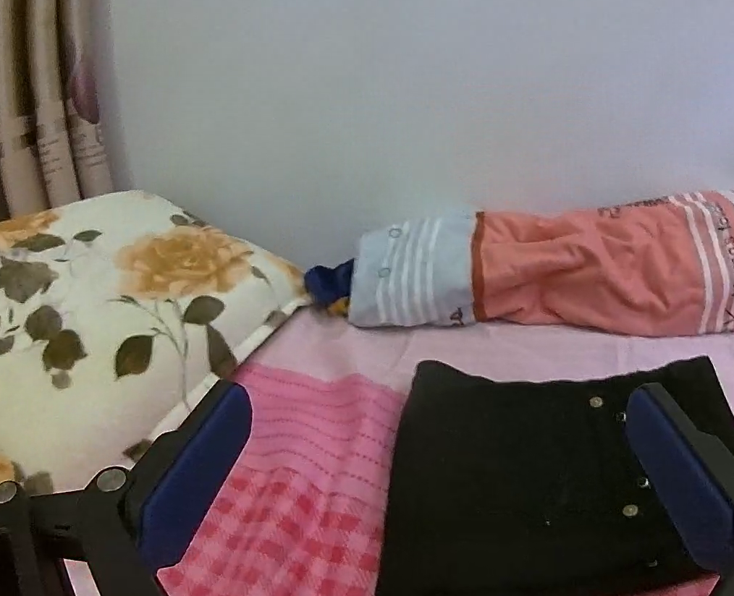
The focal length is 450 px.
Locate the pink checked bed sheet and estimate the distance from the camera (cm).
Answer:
[305,560], 27.0 cm

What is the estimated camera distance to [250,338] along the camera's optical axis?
0.487 m

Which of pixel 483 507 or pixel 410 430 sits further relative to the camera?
pixel 410 430

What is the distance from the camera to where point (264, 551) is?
0.894 ft

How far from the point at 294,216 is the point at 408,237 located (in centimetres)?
23.8

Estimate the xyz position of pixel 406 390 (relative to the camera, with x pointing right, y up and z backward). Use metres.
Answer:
(0.037, -0.091, -0.427)

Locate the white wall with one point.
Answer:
(508, 18)

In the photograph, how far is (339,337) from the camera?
0.520 metres

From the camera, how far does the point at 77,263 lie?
44.6 cm

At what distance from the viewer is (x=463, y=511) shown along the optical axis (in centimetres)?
26.2

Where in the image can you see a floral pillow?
[23, 343]

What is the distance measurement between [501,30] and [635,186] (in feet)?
0.914

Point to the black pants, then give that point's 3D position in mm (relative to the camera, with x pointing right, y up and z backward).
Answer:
(530,495), at (103, -136, -263)

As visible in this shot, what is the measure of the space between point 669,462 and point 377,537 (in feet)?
0.827

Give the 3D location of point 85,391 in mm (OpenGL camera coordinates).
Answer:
(-256, -89, -338)

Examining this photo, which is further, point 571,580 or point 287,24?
point 287,24

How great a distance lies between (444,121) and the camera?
56.2 cm

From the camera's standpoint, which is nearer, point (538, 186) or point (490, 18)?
point (490, 18)

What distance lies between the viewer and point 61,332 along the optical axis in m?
0.367

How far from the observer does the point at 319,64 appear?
22.84 inches

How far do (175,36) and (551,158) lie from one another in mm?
654
